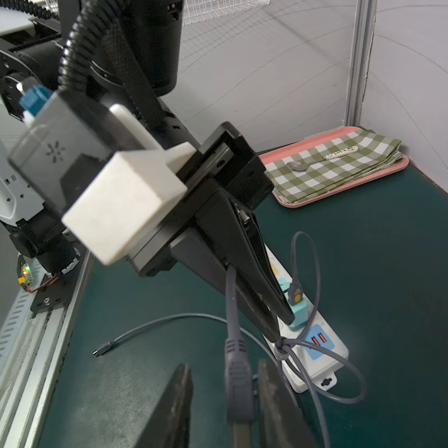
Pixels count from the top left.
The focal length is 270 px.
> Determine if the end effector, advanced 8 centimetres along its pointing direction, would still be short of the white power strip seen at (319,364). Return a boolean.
True
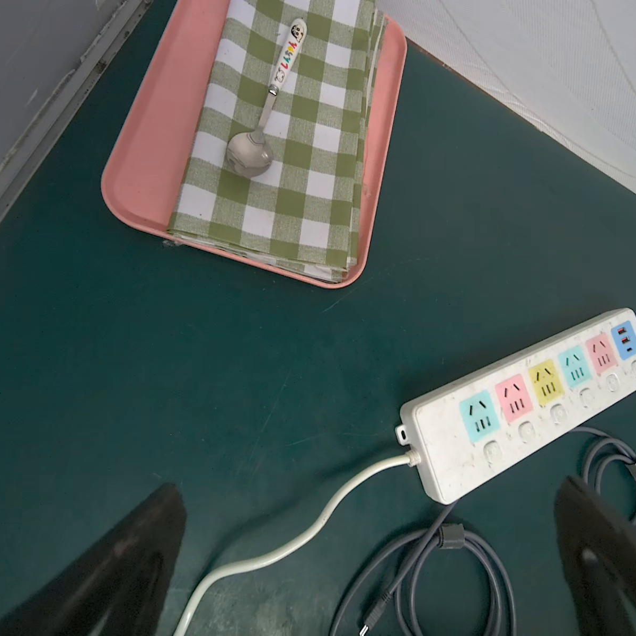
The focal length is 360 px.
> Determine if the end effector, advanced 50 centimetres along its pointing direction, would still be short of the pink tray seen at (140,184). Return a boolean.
False
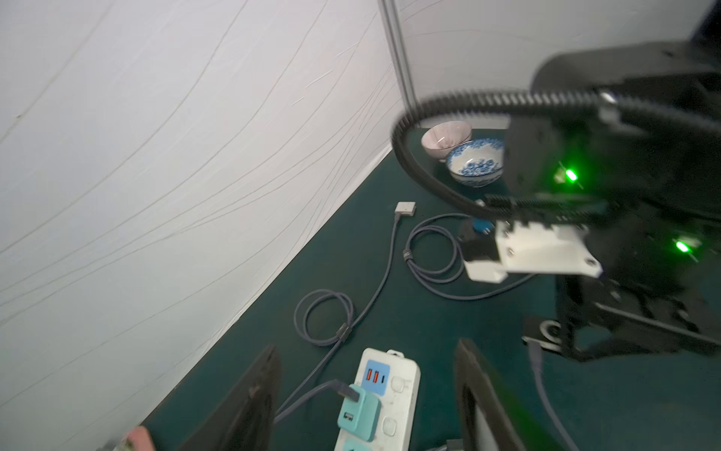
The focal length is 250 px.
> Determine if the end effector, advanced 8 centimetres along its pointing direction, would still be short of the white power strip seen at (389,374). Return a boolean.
True
